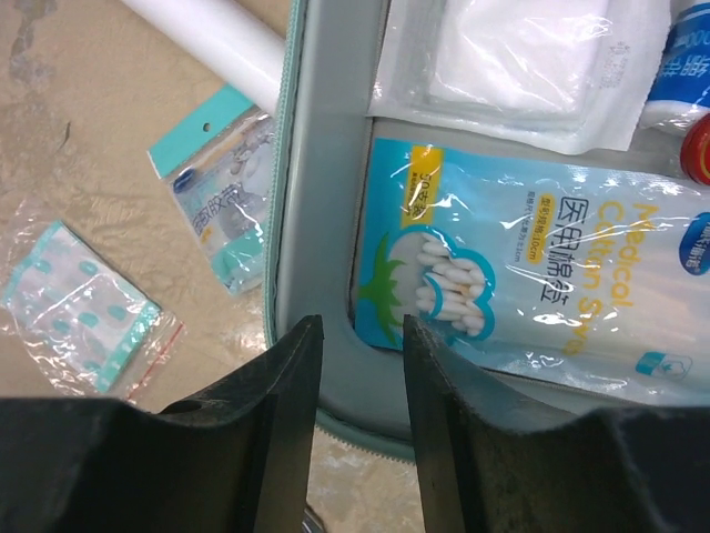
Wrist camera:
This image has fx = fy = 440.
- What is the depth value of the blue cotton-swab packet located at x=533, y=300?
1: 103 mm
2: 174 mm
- 2: 174 mm
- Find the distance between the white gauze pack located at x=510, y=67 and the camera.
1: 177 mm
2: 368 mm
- 1: 177 mm
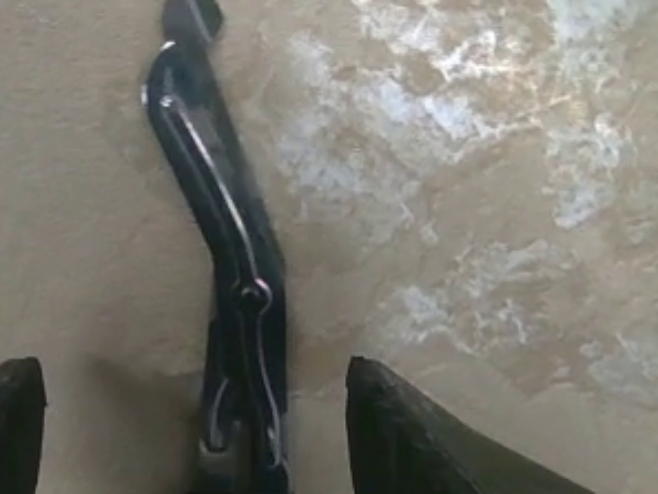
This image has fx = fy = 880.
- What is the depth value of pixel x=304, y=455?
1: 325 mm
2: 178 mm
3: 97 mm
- 2: 178 mm
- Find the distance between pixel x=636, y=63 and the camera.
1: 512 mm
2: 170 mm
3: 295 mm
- 2: 170 mm
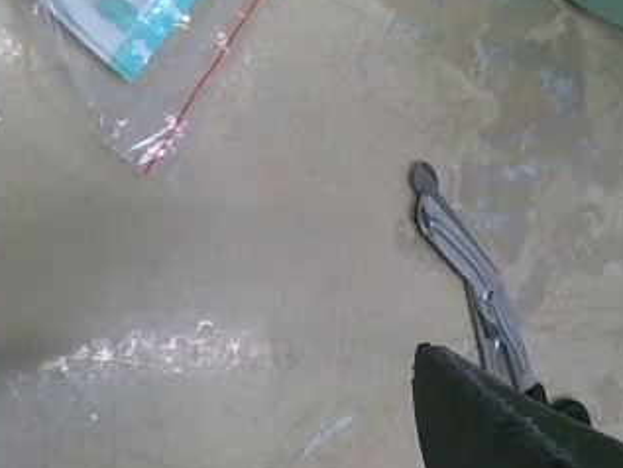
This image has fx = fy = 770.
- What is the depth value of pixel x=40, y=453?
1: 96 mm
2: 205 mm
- 2: 205 mm
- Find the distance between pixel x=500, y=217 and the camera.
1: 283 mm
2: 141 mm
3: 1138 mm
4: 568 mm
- 1: 283 mm
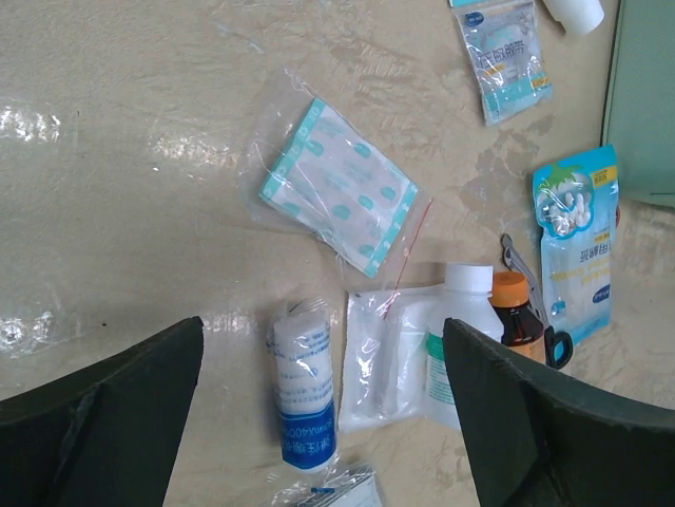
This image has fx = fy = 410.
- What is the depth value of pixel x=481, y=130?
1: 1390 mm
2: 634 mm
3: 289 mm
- 3: 289 mm
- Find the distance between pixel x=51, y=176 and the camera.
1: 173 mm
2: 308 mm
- 1: 173 mm
